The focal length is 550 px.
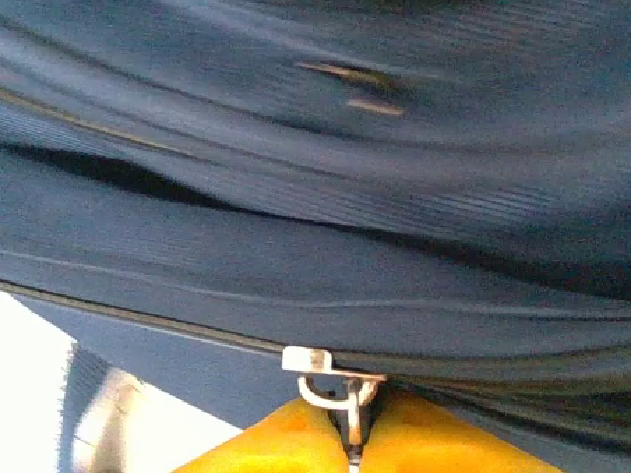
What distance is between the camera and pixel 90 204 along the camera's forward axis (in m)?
0.106

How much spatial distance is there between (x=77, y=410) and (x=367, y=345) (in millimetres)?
113

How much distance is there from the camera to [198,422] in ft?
0.522

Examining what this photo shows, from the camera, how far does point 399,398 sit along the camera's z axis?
87 mm

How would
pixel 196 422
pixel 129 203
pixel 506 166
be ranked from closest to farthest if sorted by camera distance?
pixel 506 166 → pixel 129 203 → pixel 196 422

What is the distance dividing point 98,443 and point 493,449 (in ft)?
0.433

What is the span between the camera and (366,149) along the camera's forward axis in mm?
88

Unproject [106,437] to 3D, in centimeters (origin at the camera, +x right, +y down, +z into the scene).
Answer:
(-6.1, 5.9, 16.4)

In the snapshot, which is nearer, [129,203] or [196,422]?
[129,203]

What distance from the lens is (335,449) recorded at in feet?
0.238

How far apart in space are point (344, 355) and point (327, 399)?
11mm

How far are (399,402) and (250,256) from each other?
1.41 inches

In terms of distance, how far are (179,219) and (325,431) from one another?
0.047 metres

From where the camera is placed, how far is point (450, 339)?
0.092 metres

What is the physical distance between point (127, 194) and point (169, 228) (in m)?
0.011

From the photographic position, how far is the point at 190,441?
0.159 meters

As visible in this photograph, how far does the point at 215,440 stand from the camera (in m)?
0.157

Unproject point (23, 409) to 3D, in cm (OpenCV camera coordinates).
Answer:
(-8.9, 5.2, 17.1)

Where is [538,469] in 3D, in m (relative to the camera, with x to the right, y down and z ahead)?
(0.027, 0.028, 0.065)

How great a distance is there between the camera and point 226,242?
3.93 inches

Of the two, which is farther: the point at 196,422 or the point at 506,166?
the point at 196,422

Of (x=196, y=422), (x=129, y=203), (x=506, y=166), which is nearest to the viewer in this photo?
(x=506, y=166)
